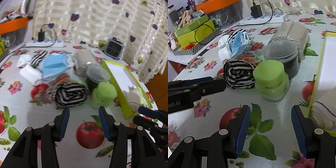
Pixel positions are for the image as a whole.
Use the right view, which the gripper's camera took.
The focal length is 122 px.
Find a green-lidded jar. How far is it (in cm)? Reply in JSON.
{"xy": [270, 82], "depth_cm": 18.1}
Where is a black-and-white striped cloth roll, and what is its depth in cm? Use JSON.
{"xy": [239, 74], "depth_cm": 25.4}
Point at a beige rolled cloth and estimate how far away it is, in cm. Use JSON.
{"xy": [335, 103], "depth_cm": 13.7}
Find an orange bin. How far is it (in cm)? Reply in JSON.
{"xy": [219, 1], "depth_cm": 52.5}
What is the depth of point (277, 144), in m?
0.161
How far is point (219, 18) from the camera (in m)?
0.635
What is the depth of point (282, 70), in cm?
18.7
